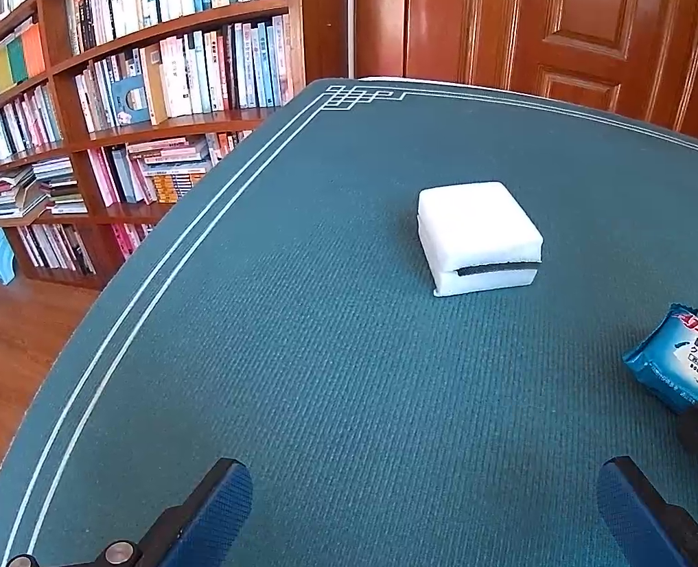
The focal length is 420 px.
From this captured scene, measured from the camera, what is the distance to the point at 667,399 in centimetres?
12.3

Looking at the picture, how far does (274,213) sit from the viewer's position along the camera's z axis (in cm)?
25.0

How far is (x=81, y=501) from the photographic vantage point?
12.8 centimetres

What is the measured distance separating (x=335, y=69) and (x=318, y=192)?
72.4 cm

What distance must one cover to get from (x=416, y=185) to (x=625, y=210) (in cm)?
13.8

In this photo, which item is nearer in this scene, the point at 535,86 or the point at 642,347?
the point at 642,347

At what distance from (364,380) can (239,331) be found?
62mm

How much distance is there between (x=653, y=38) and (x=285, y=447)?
0.995 meters

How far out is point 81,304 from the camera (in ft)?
4.564

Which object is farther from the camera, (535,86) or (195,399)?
(535,86)

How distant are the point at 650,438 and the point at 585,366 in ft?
0.134

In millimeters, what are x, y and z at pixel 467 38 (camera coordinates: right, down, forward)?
(223, -535, 776)

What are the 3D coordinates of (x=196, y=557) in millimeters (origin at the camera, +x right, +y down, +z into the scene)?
(-37, 59, 76)

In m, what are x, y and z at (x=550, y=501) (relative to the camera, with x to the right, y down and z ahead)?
(0.064, 0.071, 0.113)

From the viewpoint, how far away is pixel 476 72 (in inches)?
32.14

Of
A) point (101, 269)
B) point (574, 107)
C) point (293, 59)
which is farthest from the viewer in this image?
point (101, 269)

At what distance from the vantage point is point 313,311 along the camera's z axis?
188 millimetres

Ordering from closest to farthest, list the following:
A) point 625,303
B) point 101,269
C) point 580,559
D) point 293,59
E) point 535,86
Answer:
point 580,559 < point 625,303 < point 293,59 < point 535,86 < point 101,269

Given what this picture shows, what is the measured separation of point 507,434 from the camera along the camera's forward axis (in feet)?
0.439

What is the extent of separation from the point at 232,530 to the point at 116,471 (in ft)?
0.245

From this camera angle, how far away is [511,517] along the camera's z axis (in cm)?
11.2

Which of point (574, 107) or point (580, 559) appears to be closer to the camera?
point (580, 559)

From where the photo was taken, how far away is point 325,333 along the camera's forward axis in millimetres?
177
